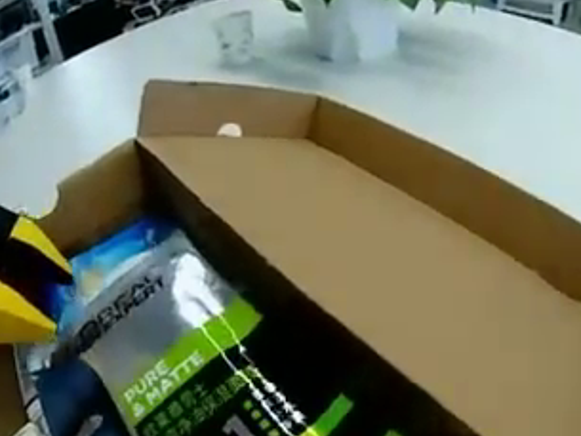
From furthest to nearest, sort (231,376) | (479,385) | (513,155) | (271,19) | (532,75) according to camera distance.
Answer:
(271,19)
(532,75)
(513,155)
(231,376)
(479,385)

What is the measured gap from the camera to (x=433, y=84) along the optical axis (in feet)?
1.51

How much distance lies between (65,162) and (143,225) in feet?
1.01

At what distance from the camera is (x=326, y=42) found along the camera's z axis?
0.55 m

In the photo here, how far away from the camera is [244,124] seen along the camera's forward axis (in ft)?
0.99

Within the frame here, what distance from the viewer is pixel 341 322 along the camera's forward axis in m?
0.12

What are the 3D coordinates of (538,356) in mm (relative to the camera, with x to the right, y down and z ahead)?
(90, 50, 121)

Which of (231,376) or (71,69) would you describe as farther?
(71,69)

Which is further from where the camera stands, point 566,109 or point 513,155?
point 566,109

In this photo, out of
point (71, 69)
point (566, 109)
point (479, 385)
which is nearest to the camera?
point (479, 385)

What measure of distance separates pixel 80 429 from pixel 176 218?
136 mm

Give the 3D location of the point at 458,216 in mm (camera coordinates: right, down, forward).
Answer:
(105, -2, 239)

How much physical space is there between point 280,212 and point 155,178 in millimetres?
106

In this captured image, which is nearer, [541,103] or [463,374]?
[463,374]

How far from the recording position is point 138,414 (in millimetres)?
137

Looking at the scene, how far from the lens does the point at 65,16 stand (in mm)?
1987

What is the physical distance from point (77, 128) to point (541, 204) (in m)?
0.64

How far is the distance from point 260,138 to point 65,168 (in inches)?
12.26

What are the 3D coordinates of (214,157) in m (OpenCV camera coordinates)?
(-0.047, -0.037, 0.240)

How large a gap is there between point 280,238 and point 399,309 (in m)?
0.06

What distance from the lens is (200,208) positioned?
0.602ft

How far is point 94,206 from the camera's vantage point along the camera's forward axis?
0.25m

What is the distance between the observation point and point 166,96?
0.25 m
